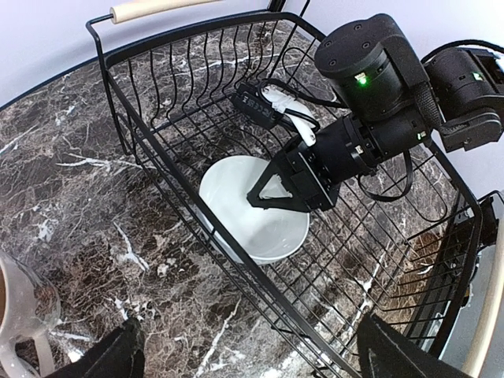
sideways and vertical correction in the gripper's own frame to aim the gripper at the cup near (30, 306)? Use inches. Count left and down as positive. +7.0, +2.5
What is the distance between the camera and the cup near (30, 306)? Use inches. 6.2
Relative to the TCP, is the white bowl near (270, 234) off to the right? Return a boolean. true
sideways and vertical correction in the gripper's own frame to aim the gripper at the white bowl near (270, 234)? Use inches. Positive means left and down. -0.9, +3.0
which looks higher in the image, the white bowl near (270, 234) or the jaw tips the white bowl near (270, 234)
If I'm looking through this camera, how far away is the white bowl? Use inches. 11.4
